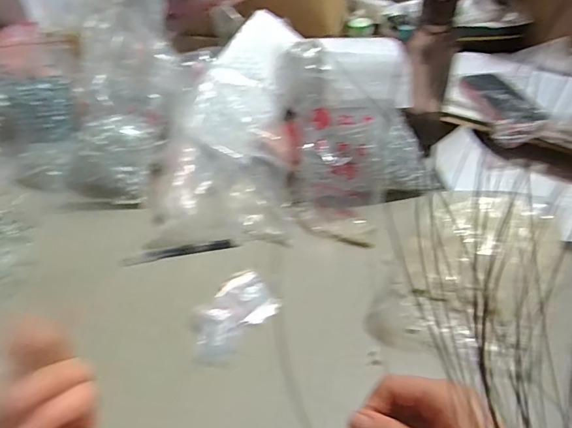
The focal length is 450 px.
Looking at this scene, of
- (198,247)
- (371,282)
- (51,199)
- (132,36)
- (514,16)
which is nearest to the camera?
(371,282)

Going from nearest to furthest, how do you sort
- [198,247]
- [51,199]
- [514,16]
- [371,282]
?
[371,282] → [198,247] → [51,199] → [514,16]

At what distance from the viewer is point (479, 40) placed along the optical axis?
0.847 metres

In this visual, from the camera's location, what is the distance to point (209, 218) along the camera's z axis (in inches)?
22.52

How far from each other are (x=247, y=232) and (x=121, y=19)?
1.325 feet

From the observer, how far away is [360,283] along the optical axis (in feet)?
1.597

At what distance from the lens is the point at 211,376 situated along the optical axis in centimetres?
42.0

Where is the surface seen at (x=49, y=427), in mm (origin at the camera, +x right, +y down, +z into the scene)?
(-129, 117, 247)

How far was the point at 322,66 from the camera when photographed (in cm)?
55.6

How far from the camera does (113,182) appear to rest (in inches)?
24.12

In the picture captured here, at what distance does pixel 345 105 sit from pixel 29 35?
1.878 ft

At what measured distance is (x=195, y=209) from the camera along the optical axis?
0.579 m

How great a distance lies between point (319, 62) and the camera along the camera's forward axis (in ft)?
1.829

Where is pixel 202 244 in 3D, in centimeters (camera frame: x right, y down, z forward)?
(-10.3, 3.8, 55.5)

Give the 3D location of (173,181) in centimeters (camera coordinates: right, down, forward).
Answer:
(-15.0, -4.3, 60.1)

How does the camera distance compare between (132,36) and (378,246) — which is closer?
(378,246)

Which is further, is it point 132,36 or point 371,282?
point 132,36

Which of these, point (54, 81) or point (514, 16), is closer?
point (54, 81)

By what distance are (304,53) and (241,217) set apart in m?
0.220

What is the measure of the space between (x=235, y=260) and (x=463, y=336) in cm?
25.9

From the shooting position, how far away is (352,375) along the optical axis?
0.419 meters

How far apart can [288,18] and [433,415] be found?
61.4 cm

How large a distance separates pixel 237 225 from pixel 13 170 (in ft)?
1.182
